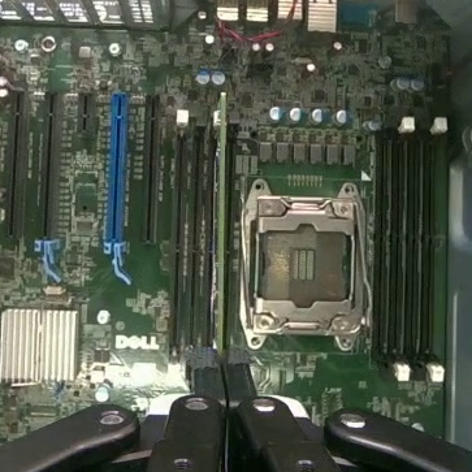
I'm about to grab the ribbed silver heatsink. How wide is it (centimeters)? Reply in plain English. Measured across, the ribbed silver heatsink comes to 4.5 cm.
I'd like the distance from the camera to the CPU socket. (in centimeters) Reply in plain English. The distance from the camera to the CPU socket is 31.4 cm.
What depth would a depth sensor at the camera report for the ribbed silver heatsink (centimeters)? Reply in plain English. Relative to the camera, the ribbed silver heatsink sits at a depth of 30.3 cm.
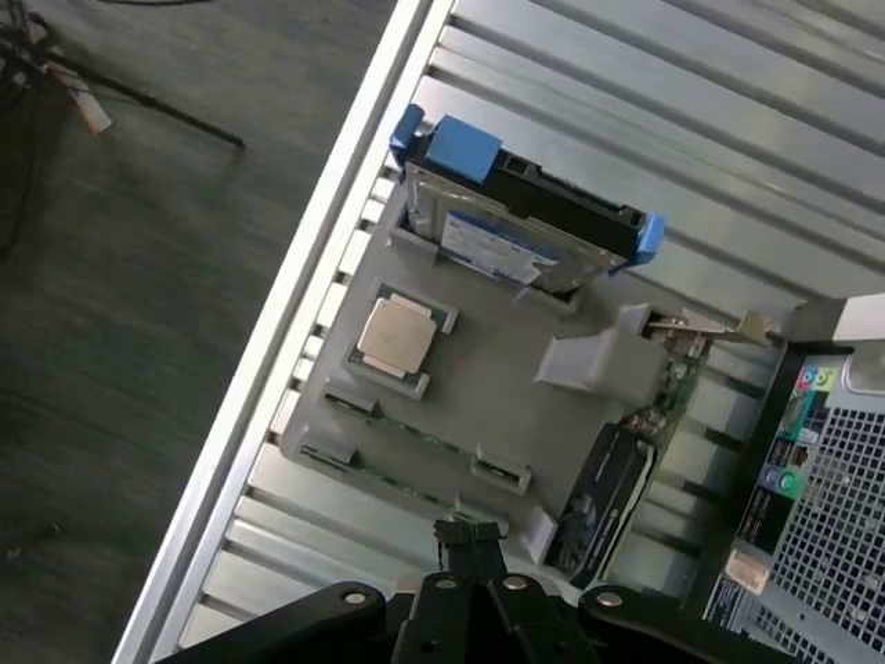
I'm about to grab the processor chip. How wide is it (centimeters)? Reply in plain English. Measured across, the processor chip comes to 4.3 cm.
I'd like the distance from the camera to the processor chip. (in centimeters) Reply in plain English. The distance from the camera to the processor chip is 35.6 cm.
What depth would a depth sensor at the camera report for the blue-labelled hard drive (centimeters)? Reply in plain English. Relative to the camera, the blue-labelled hard drive sits at a depth of 25.2 cm.
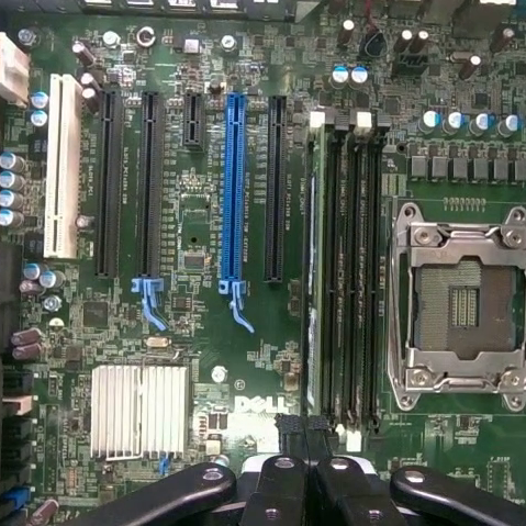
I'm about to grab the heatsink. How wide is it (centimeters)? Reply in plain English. Measured across, the heatsink comes to 4.5 cm.
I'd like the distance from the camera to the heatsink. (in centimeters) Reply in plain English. The distance from the camera to the heatsink is 20.3 cm.
